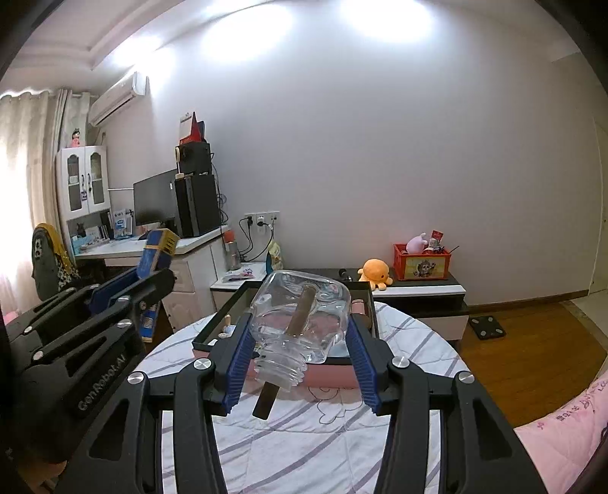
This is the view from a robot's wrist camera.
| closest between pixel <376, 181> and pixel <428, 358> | Pixel <428, 358> |
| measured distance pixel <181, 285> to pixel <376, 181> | 1.30 m |
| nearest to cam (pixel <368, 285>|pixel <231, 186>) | Pixel <368, 285> |
